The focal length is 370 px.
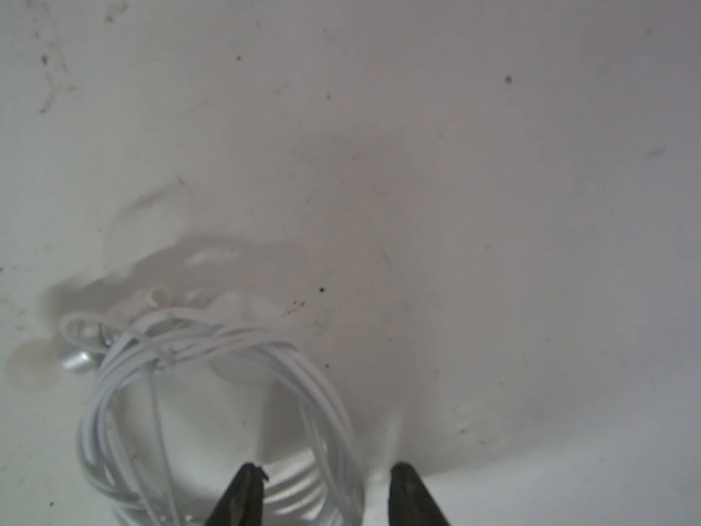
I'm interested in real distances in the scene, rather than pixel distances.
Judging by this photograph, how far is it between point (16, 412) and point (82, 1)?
10.4 cm

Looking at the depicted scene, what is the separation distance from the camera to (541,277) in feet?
0.303

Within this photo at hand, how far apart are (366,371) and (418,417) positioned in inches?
0.72

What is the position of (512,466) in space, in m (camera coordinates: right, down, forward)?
(0.042, 0.050, 0.100)

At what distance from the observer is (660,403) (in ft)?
0.318

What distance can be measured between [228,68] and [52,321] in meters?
0.078

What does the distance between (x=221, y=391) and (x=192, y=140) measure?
0.061m

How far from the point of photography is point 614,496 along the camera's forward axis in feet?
0.332

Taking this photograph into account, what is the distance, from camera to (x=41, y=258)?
0.297 feet

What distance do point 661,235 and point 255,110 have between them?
97 mm

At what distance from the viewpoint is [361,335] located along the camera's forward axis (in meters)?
0.095

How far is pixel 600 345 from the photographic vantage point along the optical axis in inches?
3.73

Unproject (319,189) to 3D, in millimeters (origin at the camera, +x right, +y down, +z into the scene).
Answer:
(-8, -16, 89)

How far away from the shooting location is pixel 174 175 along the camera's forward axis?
0.289 feet

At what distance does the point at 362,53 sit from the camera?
0.085 meters

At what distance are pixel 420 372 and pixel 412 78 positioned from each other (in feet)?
0.216

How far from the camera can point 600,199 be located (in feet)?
0.294

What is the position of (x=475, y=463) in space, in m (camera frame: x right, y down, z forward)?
(0.033, 0.050, 0.100)
